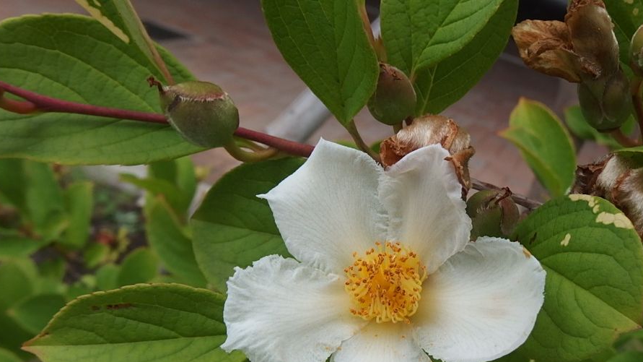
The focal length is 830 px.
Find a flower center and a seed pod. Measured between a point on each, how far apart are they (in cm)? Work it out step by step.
Flower center: at (385, 283), depth ≈ 17.6 cm
Seed pod: at (200, 112), depth ≈ 16.4 cm
Difference across the image ≈ 5.0 cm
Depth difference = 17.6 - 16.4 = 1.2 cm
Total distance = √(difference across the image² + depth difference²) = √(5.0² + 1.2²) = 5.1 cm
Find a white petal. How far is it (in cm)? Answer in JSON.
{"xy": [286, 316], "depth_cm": 17.0}
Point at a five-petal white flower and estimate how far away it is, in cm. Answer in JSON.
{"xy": [379, 289], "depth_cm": 17.7}
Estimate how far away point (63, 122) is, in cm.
19.0
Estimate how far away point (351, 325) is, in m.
0.18
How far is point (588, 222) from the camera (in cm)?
15.8
